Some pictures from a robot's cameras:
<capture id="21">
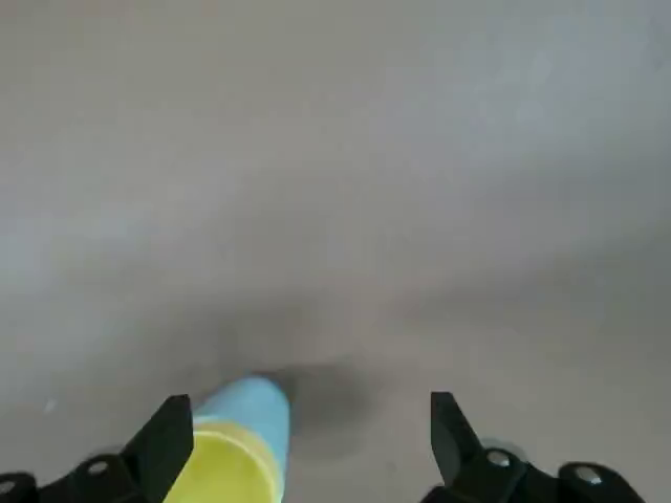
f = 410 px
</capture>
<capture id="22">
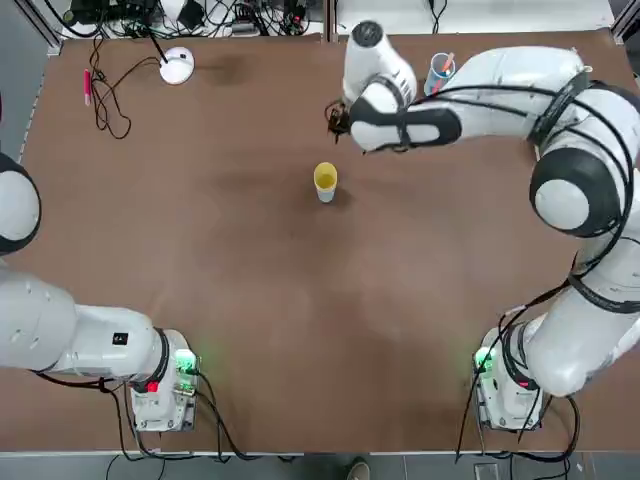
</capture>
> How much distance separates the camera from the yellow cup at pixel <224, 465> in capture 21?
roughly 21.5cm
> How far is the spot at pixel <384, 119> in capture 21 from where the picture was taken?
roughly 28.7cm
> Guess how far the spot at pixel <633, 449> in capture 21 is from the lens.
roughly 29.9cm
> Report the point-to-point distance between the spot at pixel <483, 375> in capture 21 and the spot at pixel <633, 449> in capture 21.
roughly 12.3cm
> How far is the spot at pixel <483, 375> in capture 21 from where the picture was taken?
roughly 30.1cm
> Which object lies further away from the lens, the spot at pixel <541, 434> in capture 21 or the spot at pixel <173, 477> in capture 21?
the spot at pixel <541, 434> in capture 21
